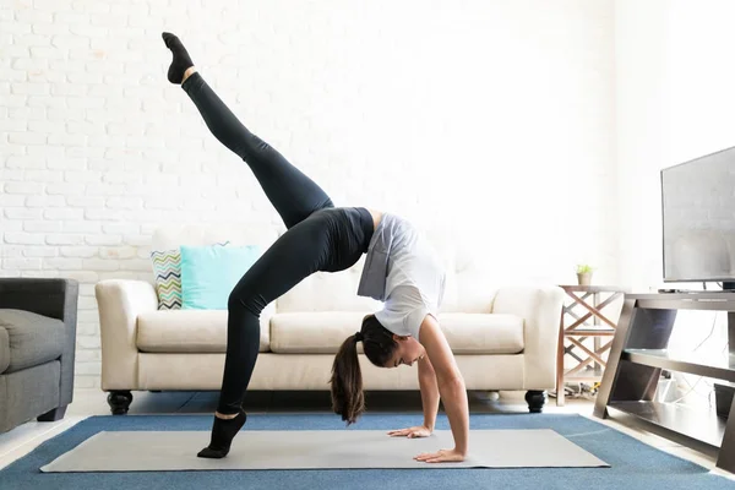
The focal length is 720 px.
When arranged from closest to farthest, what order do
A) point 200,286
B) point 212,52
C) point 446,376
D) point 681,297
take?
point 446,376 → point 681,297 → point 200,286 → point 212,52

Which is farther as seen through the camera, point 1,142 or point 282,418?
point 1,142

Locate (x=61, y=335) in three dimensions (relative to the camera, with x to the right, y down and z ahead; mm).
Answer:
(-1381, 407, 3271)

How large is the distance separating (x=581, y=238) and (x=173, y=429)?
2911mm

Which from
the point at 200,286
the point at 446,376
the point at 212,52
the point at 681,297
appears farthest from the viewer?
the point at 212,52

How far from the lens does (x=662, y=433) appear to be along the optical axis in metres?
2.91

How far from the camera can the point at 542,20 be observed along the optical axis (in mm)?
4840

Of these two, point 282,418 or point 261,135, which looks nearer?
point 282,418

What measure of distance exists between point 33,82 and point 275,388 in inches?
101

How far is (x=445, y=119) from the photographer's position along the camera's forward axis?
4.72m

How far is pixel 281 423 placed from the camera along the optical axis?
3.23m

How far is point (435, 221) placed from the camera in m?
4.62

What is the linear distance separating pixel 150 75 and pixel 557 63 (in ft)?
8.73

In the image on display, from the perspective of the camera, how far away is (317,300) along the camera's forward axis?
4.16m

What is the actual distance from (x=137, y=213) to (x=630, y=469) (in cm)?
326

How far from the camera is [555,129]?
15.8 ft

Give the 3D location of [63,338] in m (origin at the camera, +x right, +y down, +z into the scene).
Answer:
(-1.39, 0.43, 3.29)

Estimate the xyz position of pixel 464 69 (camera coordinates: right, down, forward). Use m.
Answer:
(0.64, -1.16, 4.76)

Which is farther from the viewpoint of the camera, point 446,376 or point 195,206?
point 195,206

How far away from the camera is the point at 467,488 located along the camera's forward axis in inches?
83.0

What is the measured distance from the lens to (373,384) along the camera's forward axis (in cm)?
351

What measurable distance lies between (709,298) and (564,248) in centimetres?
189

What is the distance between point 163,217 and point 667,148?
3.07 metres
